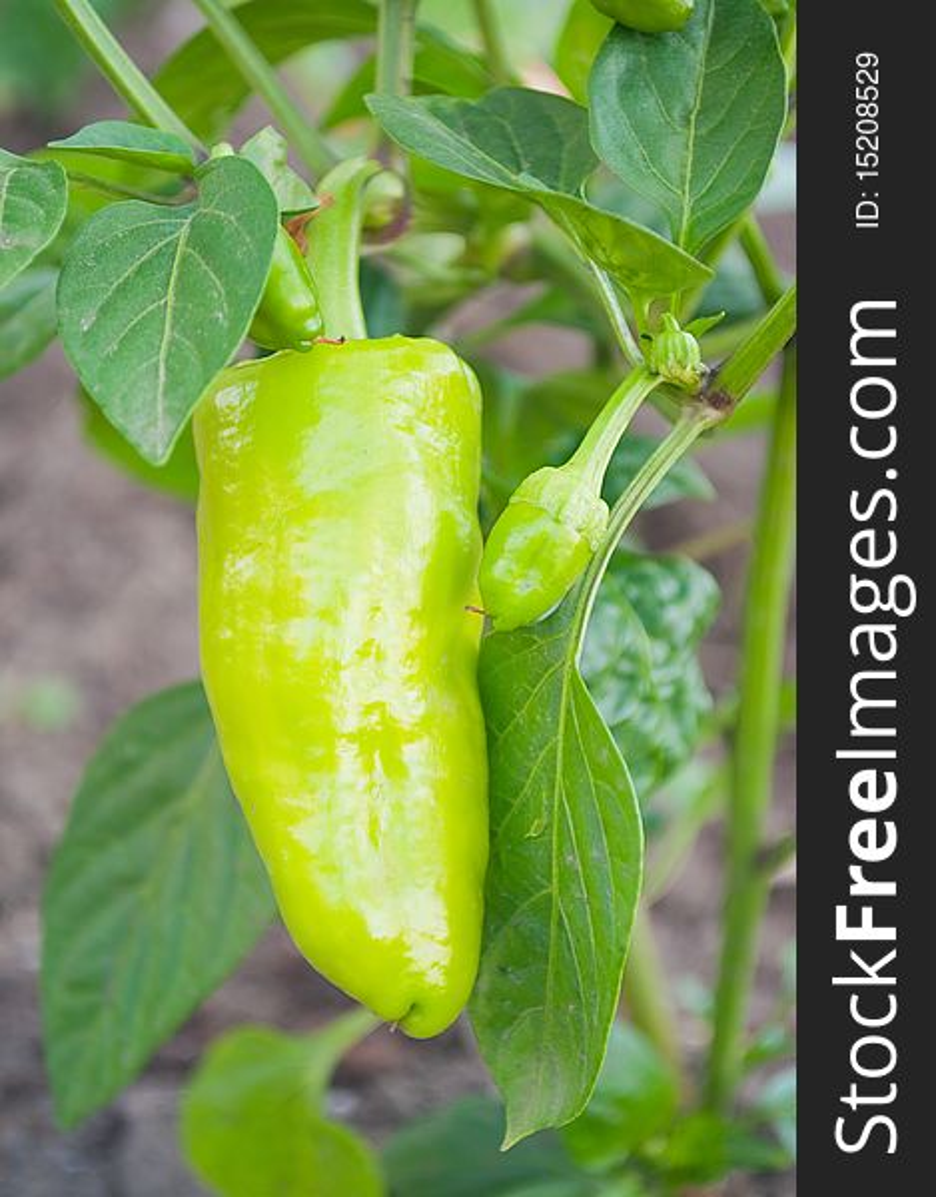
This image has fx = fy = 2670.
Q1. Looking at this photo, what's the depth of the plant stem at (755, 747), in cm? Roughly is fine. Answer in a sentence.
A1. The plant stem at (755, 747) appears at a camera distance of 58cm.

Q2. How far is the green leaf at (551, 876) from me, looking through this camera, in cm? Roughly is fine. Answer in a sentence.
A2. The estimated depth of the green leaf at (551, 876) from the camera is 44cm.

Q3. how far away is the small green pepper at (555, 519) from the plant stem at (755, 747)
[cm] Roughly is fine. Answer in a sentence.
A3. Taking depth into account, the plant stem at (755, 747) and the small green pepper at (555, 519) are 17cm apart.

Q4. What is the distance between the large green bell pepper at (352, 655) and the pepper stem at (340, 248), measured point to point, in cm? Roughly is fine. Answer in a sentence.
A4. A string stretched from the large green bell pepper at (352, 655) to the pepper stem at (340, 248) would measure 7cm.

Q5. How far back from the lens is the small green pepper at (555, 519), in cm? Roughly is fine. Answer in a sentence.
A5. Along the camera's viewing axis, the small green pepper at (555, 519) is 43cm out.

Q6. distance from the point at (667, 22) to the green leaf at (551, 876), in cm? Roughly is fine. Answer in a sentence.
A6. The distance separating the point at (667, 22) and the green leaf at (551, 876) is roughly 15cm.

